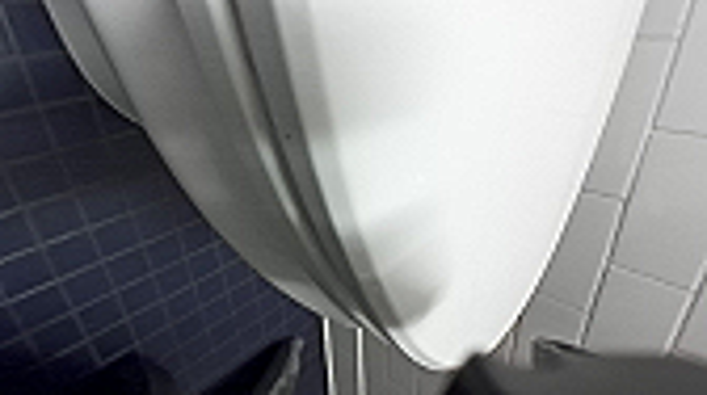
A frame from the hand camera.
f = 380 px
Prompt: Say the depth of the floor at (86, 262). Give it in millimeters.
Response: 501

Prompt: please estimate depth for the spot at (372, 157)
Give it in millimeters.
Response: 102

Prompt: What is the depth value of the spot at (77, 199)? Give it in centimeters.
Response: 47.6

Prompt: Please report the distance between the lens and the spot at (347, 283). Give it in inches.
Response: 5.2

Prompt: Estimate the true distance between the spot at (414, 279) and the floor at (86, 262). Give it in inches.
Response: 20.4

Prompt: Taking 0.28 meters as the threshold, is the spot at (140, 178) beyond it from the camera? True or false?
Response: True.

